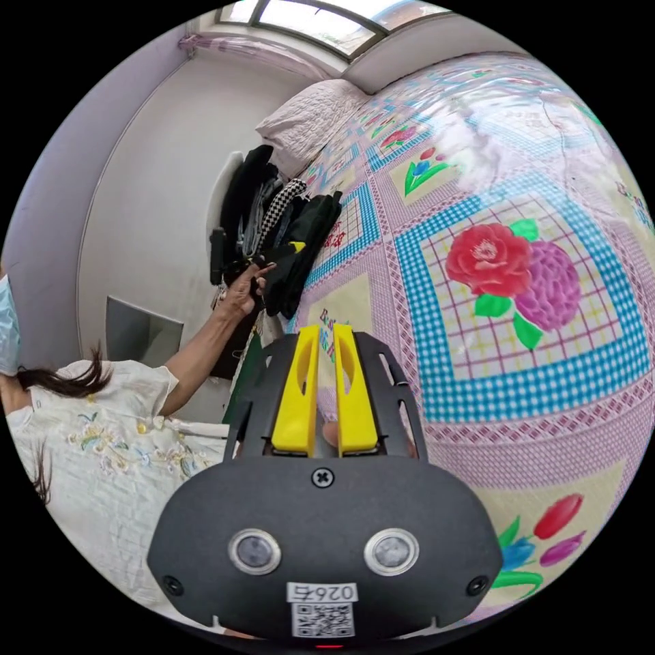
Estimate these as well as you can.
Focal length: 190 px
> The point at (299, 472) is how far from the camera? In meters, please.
0.05 meters.
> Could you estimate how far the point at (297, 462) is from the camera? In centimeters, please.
5 centimeters.
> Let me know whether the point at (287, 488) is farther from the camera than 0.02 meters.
Yes.
